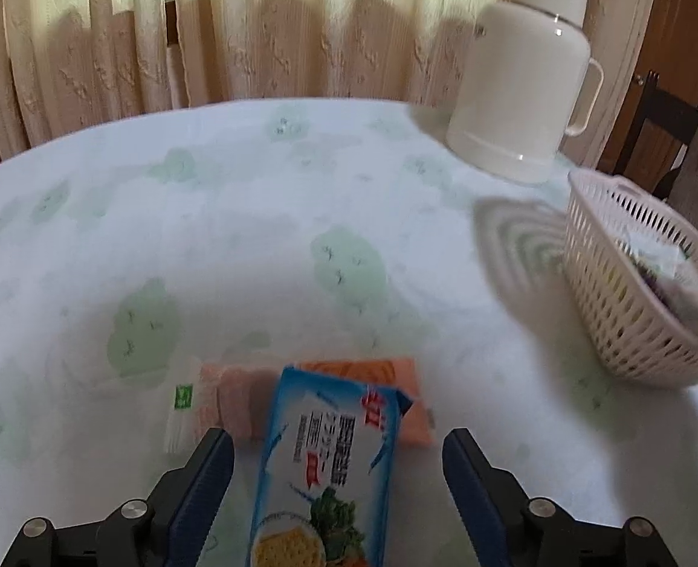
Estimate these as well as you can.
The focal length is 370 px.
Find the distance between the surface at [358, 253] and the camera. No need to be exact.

It's 9 inches away.

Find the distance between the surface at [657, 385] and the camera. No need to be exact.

It's 7 inches away.

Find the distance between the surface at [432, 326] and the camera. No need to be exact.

It's 8 inches away.

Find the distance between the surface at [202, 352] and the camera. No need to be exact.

It's 7 inches away.

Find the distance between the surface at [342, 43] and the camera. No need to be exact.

It's 27 inches away.

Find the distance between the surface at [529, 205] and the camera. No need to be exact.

It's 13 inches away.

